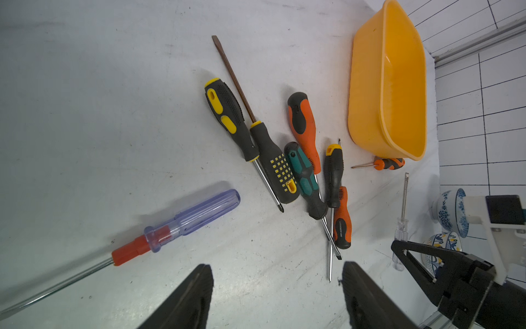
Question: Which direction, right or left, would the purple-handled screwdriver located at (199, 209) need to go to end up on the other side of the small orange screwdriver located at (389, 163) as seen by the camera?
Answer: right

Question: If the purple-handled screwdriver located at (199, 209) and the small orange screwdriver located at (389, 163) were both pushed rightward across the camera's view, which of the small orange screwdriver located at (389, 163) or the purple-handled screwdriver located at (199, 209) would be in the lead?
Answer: the small orange screwdriver

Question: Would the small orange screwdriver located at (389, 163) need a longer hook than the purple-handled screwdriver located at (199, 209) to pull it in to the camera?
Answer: yes

